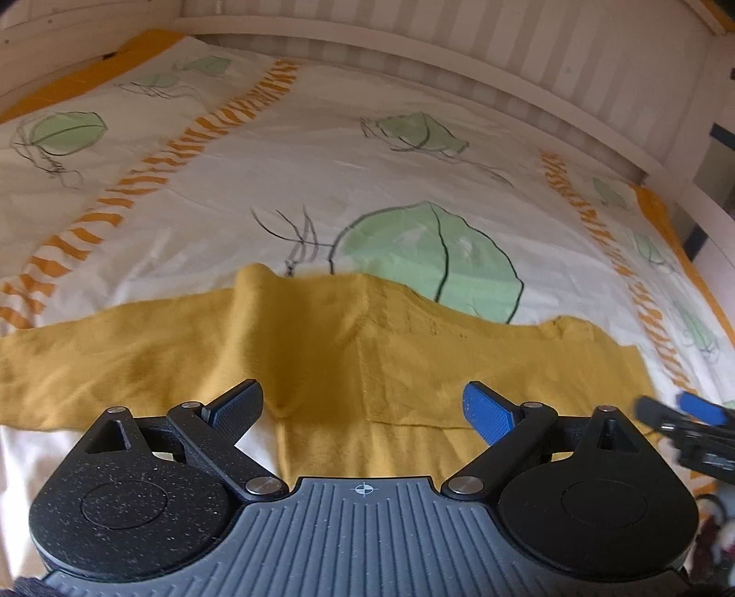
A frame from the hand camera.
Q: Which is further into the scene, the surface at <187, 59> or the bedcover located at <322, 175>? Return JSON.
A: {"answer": "surface at <187, 59>"}
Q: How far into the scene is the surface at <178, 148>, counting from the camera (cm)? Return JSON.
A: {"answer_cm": 45.4}
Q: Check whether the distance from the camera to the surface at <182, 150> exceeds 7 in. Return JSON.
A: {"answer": true}
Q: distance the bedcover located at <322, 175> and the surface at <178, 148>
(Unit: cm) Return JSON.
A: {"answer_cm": 24.7}
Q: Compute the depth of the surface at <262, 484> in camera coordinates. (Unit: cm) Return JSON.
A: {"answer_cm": 6.1}
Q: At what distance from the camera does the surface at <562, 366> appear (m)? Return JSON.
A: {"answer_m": 0.298}
